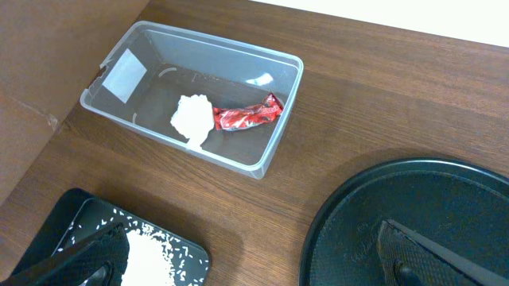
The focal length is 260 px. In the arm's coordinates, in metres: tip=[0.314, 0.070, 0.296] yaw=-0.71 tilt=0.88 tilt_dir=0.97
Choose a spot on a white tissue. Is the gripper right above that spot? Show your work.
White tissue: pixel (192, 121)
Spot straight below the gripper: (282, 251)
Offset right in the picture ≈ -0.146 m
Offset up in the picture ≈ 0.205 m
Picture right, in the arm's axes = (cos(yaw), sin(yaw)) = (cos(-0.71), sin(-0.71)) = (0.758, -0.652)
Picture up, in the arm's axes = (-sin(yaw), cos(yaw)) = (0.652, 0.758)
Move = offset right × picture right + offset up × picture up = -0.146 × (0.758, -0.652) + 0.205 × (0.652, 0.758) = (0.023, 0.251) m
Goal = tip + move = (0.314, 0.070) + (0.023, 0.251) = (0.337, 0.321) m
Length of the move = √(0.023² + 0.251²) = 0.252 m
Lined up (within 0.02 m)? 0.252 ≥ 0.02, so no
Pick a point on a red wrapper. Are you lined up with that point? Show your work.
Red wrapper: pixel (239, 118)
Spot straight below the gripper: (282, 251)
Offset right in the picture ≈ -0.063 m
Offset up in the picture ≈ 0.205 m
Picture right, in the arm's axes = (cos(yaw), sin(yaw)) = (cos(-0.71), sin(-0.71)) = (0.758, -0.652)
Picture up, in the arm's axes = (-sin(yaw), cos(yaw)) = (0.652, 0.758)
Move = offset right × picture right + offset up × picture up = -0.063 × (0.758, -0.652) + 0.205 × (0.652, 0.758) = (0.086, 0.196) m
Goal = tip + move = (0.314, 0.070) + (0.086, 0.196) = (0.400, 0.266) m
Length of the move = √(0.086² + 0.196²) = 0.214 m
Lined up (within 0.02 m)? 0.214 ≥ 0.02, so no
